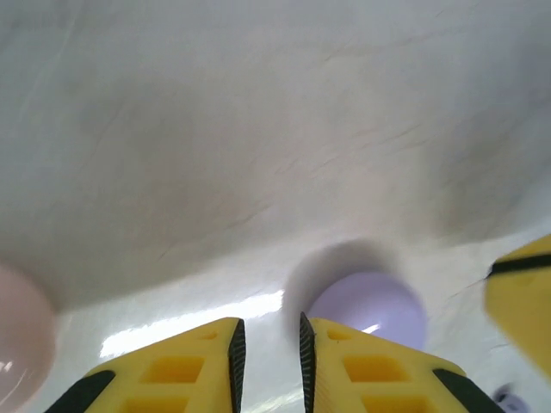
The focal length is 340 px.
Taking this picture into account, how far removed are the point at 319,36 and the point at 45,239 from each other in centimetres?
10.1

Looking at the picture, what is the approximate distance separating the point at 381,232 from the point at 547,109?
96 millimetres

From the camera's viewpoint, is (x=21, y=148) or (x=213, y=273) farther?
(x=213, y=273)

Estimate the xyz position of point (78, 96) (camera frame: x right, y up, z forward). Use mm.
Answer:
(-50, 29, 87)

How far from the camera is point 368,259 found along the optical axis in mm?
133

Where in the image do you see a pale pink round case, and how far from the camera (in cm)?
[17, 344], 9.3 cm

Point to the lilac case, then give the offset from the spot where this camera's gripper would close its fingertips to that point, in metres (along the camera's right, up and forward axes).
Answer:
(370, 305), offset (0.034, 0.001, 0.025)

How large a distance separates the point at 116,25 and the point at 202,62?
0.023 meters

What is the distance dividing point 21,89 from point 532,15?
17.8 cm

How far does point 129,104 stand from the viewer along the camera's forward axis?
92 millimetres

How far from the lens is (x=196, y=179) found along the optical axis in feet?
0.338

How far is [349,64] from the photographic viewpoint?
0.111 m

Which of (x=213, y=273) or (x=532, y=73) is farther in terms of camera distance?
(x=532, y=73)

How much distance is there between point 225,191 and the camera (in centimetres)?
10.7

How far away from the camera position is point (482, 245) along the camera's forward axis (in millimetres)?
154

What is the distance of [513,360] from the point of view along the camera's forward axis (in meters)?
0.185

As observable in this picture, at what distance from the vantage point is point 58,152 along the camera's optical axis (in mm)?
89

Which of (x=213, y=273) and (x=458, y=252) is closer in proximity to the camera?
(x=213, y=273)

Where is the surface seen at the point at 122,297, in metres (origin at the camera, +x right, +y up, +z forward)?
(-0.046, -0.028, 0.104)
